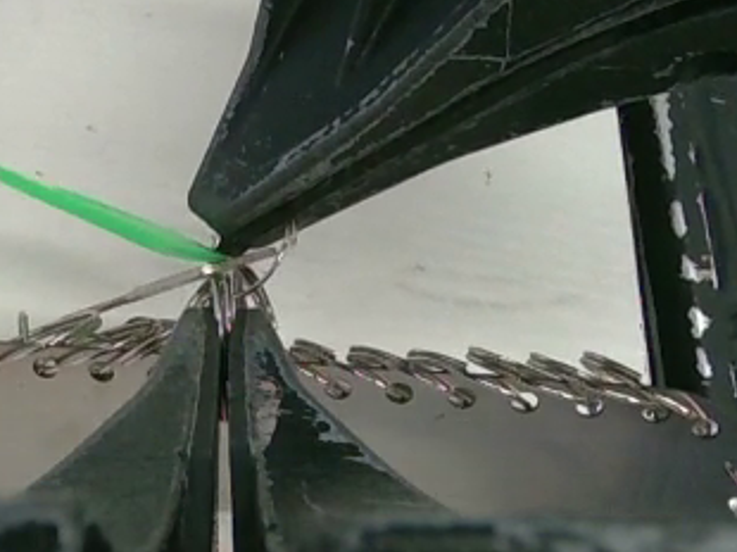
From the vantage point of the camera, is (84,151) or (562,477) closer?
(562,477)

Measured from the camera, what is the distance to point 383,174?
0.466ft

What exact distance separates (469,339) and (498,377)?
8.9 cm

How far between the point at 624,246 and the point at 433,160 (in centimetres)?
15.7

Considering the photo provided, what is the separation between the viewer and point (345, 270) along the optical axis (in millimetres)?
254

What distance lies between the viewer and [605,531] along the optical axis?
0.115 ft

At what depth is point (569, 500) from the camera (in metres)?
0.158

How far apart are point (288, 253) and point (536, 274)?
0.071m

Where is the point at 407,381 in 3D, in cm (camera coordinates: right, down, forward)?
(0.6, 1.7, 15.9)

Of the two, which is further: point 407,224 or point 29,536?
point 407,224

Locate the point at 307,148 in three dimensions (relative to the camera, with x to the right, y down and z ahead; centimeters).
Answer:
(-0.9, -1.9, 13.7)

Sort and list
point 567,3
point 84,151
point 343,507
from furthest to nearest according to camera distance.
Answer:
point 84,151 > point 567,3 > point 343,507

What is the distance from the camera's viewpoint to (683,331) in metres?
0.274

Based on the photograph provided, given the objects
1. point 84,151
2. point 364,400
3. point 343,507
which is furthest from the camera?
point 84,151

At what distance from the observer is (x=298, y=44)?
0.486 feet

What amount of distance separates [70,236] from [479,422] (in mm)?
128

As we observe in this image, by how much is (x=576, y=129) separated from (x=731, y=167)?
50 millimetres

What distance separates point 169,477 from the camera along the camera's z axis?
8.1 centimetres

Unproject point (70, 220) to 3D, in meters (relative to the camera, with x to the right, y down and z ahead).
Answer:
(-0.079, -0.015, 0.238)

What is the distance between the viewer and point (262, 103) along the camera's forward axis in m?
0.149

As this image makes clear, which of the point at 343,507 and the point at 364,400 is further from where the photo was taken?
the point at 364,400

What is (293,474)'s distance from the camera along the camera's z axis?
0.083 meters

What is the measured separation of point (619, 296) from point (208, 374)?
0.186 m
